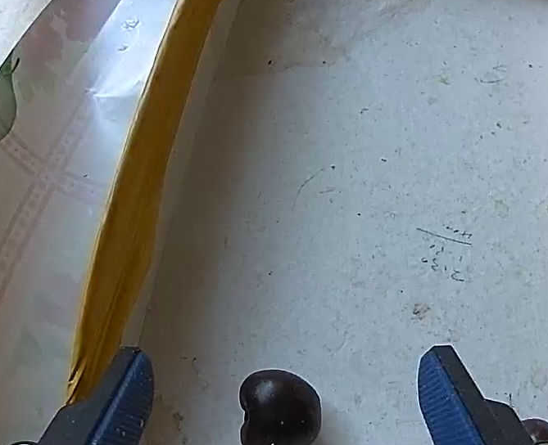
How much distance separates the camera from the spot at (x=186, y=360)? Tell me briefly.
Looks like 162 mm.
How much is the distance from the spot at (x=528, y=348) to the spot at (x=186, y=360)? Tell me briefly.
About 124 mm apart.
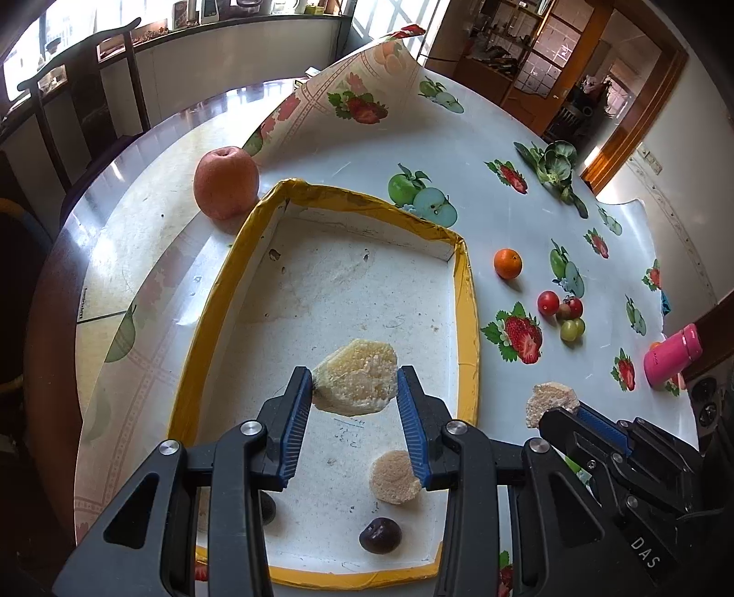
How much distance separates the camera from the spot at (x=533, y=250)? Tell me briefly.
Looks like 331 mm.
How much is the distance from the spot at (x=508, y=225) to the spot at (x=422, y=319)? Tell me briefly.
About 211 mm apart.
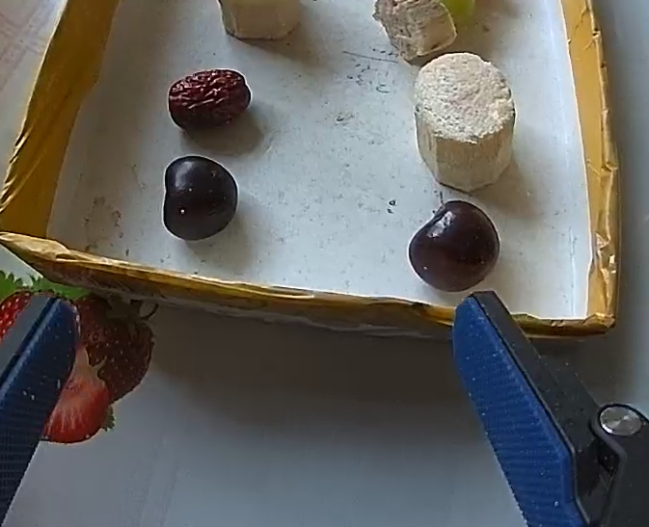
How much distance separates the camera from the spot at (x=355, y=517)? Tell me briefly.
Looks like 181 mm.
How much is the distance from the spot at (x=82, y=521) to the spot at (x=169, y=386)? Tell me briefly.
About 59 mm apart.
